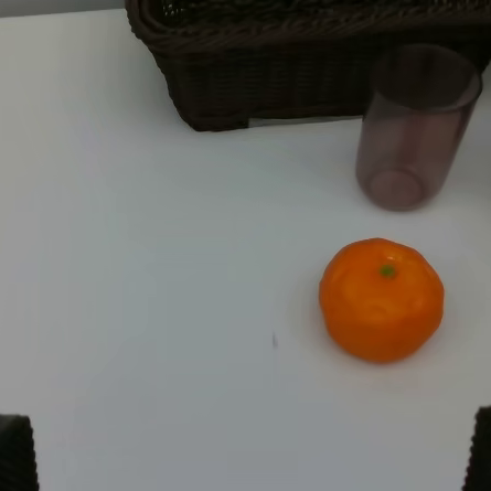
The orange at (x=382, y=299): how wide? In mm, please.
about 74 mm
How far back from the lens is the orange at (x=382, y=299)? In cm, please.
about 39 cm
